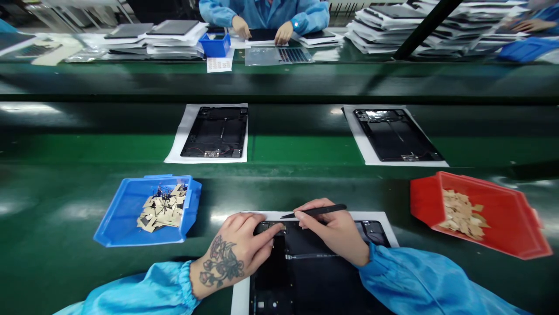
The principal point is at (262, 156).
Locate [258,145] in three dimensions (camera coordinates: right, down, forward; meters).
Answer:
(-0.011, -0.040, 0.383)

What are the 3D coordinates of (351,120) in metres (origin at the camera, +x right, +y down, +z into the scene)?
(0.272, -0.145, 0.422)

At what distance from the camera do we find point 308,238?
0.25 metres

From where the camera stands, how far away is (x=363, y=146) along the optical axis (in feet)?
1.22

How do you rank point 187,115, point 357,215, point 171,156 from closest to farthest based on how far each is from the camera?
point 357,215
point 171,156
point 187,115

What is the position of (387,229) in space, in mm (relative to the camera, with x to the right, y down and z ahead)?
(233, 179, 257)

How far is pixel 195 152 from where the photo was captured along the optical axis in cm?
36.4

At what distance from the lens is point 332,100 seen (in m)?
1.26

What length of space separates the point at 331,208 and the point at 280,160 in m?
0.18

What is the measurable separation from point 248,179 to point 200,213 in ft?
0.42

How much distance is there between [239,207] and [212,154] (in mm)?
183

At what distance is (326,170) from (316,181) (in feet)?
0.15

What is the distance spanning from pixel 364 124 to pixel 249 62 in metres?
0.57

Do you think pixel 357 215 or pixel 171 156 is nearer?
pixel 357 215

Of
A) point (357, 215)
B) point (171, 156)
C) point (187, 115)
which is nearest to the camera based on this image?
point (357, 215)

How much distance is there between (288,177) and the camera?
1.037 feet

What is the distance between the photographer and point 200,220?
270 mm

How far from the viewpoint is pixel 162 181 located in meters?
0.31

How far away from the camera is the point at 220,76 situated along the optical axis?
28.60 inches

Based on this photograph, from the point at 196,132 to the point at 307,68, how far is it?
803 millimetres

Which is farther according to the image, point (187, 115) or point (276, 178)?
point (187, 115)

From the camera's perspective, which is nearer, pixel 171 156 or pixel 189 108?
pixel 171 156

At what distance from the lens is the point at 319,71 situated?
77.5cm
